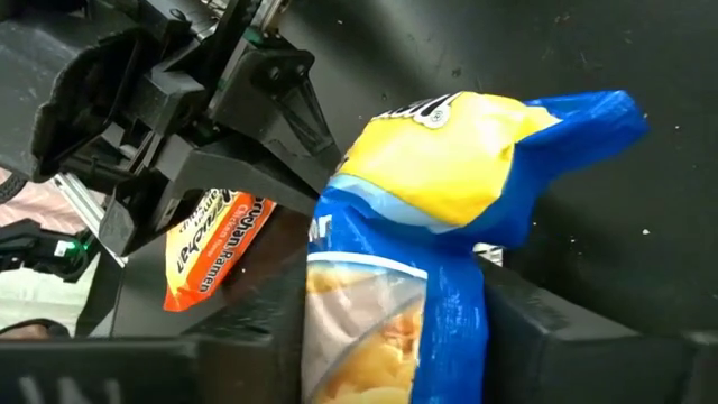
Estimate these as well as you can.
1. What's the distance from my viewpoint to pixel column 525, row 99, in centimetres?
13.7
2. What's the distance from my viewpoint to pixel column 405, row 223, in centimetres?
7.7
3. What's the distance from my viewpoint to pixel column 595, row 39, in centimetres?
12.6
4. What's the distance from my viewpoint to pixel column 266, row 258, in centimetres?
22.5
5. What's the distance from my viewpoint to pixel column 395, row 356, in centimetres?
6.9
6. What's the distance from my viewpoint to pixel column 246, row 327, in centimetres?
6.1
